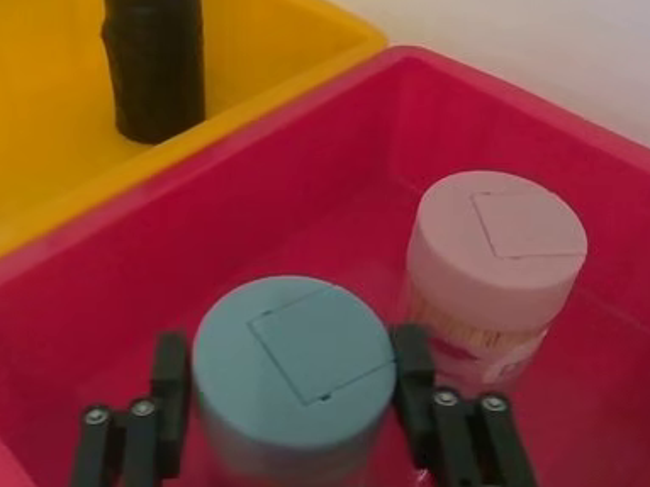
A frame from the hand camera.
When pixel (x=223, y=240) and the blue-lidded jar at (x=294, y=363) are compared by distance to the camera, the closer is the blue-lidded jar at (x=294, y=363).
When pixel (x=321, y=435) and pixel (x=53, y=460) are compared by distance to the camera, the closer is pixel (x=321, y=435).
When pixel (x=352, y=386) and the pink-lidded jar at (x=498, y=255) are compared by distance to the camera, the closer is pixel (x=352, y=386).
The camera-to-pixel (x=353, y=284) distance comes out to 29 centimetres.
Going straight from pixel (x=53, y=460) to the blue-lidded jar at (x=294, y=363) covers 11 centimetres.
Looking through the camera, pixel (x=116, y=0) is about 29 centimetres away.
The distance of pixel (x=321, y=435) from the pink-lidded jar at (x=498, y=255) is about 7 centimetres.
